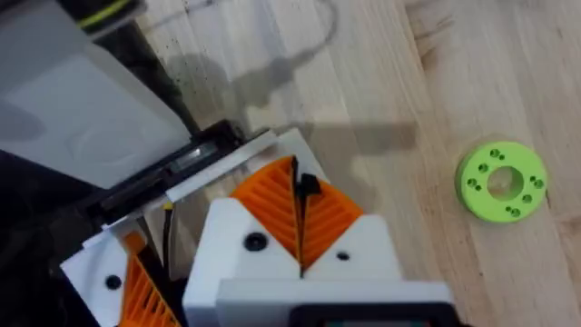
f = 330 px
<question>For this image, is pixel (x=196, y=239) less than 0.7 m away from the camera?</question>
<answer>Yes.</answer>
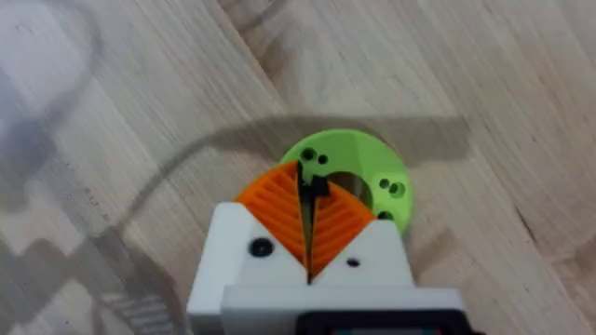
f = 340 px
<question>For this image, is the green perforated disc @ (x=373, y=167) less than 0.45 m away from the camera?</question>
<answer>Yes.</answer>
